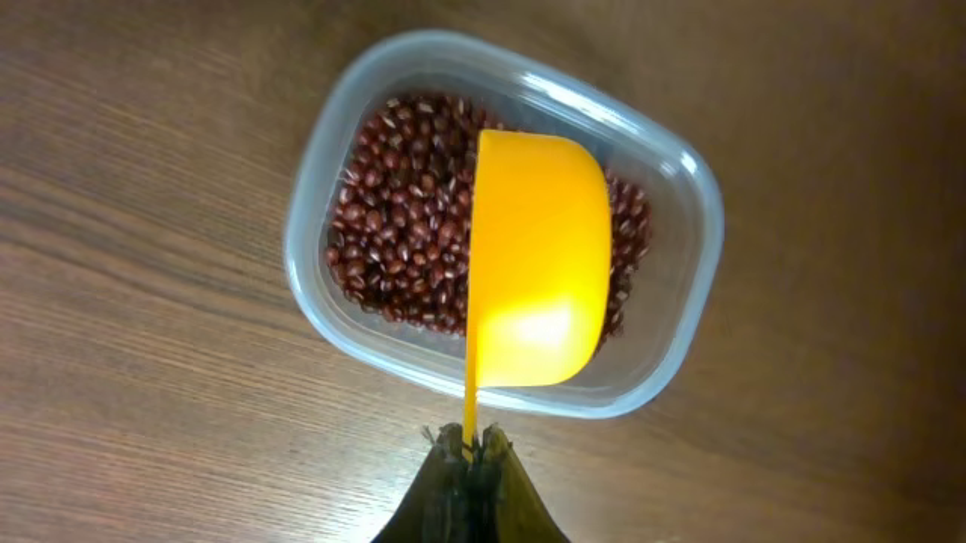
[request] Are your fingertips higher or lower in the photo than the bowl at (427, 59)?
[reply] lower
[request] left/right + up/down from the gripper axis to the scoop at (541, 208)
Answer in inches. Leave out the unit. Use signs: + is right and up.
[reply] [0.5, 1.6]
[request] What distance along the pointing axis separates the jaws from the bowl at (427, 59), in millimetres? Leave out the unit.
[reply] 106
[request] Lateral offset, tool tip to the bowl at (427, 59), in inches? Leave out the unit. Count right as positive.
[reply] -0.7
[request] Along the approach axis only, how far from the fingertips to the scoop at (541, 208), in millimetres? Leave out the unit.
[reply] 27
